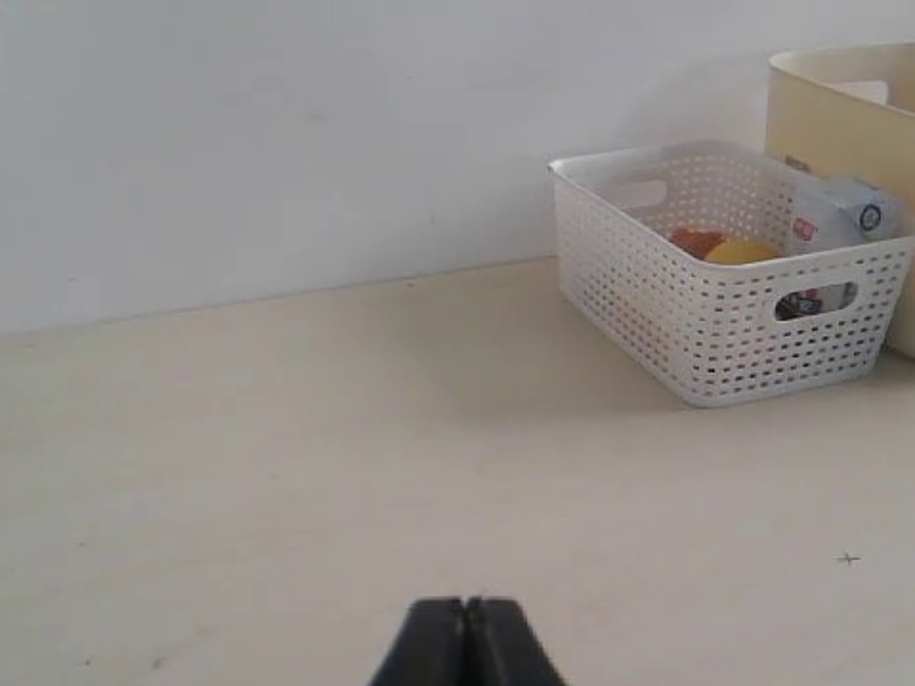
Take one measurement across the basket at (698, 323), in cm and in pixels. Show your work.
True size ≈ 21.9 cm
Opposite edges: (557, 216), (882, 338)
Size in pixels = sqrt((882 - 557)^2 + (338 - 216)^2) = 347 px
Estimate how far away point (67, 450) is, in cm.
52.0
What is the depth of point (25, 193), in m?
0.600
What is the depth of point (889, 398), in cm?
54.9
